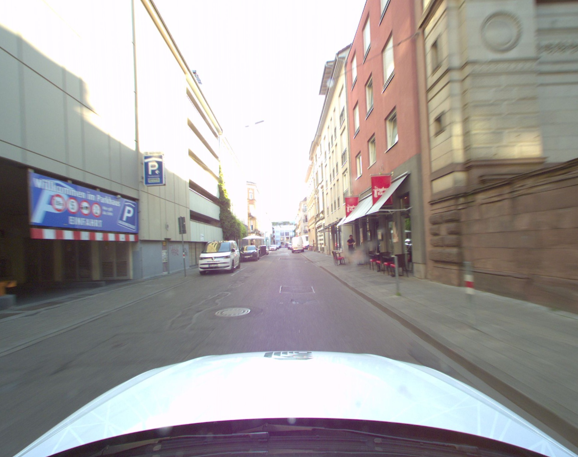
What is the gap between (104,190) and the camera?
464 inches

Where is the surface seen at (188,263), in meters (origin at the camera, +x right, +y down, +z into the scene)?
(-7.46, 2.56, 21.31)

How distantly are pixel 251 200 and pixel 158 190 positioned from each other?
55.9 meters

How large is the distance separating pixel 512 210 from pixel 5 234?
20334 millimetres

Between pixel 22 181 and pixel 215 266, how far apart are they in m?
8.63

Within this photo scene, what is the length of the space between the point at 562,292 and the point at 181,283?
12.4m

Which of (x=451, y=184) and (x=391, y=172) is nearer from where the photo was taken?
(x=451, y=184)

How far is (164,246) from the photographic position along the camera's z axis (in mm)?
17612

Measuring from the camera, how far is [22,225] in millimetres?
14202

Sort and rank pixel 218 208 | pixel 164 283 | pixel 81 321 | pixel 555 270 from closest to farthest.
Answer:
pixel 555 270, pixel 81 321, pixel 164 283, pixel 218 208

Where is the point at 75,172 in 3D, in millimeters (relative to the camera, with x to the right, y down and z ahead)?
(-7384, -1881, 9980)

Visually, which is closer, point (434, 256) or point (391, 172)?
point (434, 256)

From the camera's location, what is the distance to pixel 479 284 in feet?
23.2

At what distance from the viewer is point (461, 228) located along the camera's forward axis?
7.91m

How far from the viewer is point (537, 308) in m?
5.20

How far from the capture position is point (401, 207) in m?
11.8

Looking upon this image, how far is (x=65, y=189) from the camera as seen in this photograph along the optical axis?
959 centimetres

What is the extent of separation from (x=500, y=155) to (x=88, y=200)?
1333 centimetres

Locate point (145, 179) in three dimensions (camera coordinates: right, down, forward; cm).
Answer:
(-727, -243, 1464)

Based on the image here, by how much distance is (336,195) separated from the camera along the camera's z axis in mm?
25724

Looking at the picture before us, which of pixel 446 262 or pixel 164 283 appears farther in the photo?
pixel 164 283

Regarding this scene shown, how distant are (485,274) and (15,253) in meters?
19.6

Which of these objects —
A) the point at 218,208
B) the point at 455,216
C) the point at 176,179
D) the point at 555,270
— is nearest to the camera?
the point at 555,270
